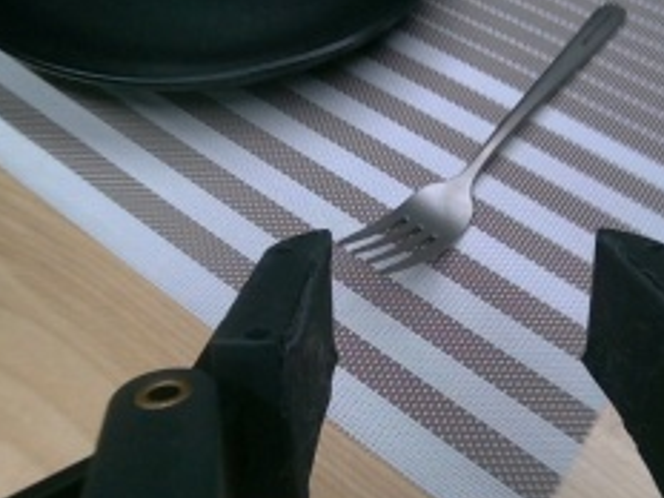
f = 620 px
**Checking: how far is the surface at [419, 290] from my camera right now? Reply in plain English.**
Maybe 8.0 in.

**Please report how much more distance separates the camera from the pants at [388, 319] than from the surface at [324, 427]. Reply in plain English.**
I can't spot any pants.

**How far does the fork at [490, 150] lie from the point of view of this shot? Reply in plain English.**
8.8 in.

